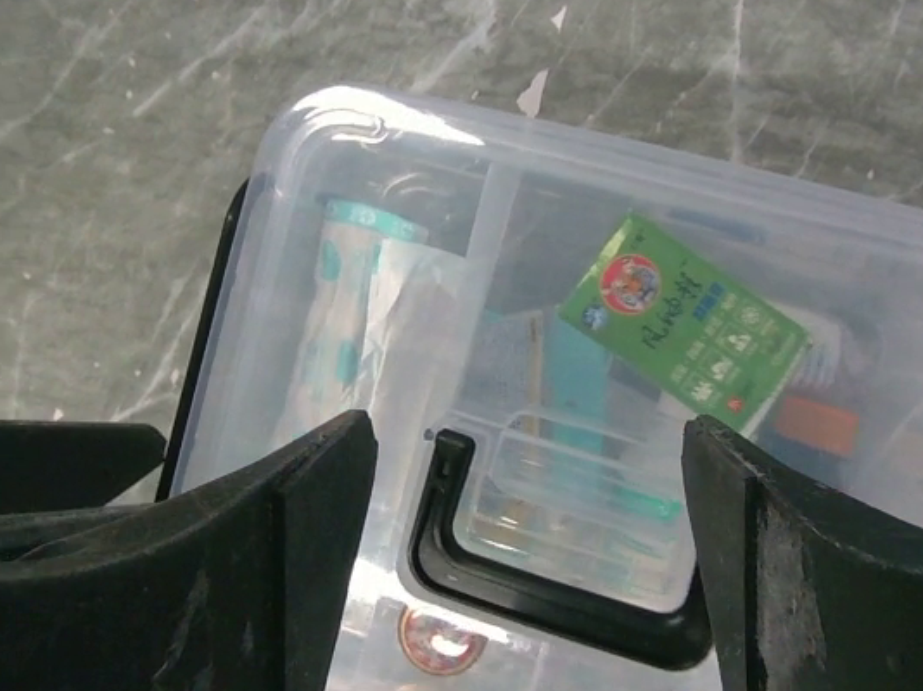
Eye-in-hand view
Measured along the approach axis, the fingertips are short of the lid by 5.3 cm.
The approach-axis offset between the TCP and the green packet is 3.5 cm.
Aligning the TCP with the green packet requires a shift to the right.
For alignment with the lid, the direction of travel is left.
